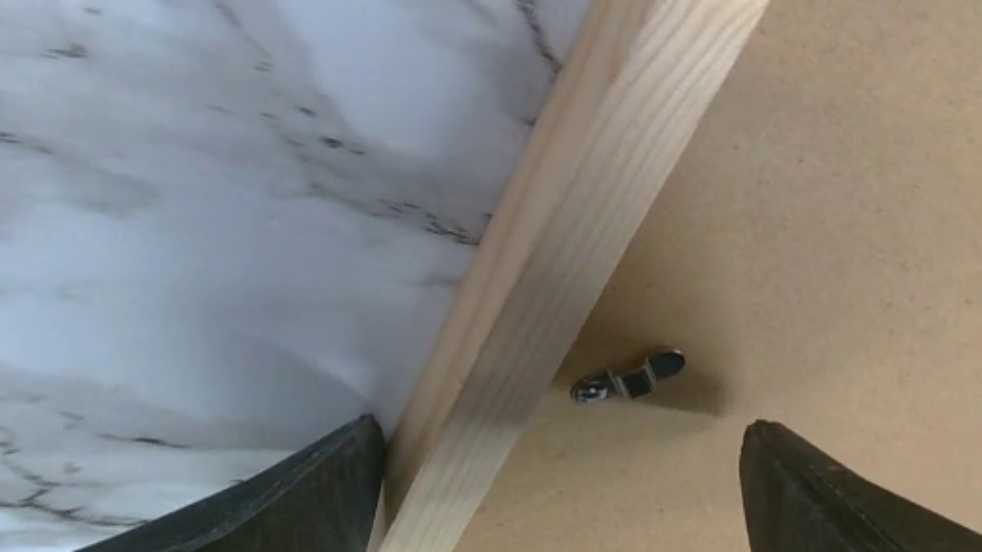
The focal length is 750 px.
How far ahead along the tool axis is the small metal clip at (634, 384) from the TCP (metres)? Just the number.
0.011

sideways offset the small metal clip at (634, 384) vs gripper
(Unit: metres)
0.014 right

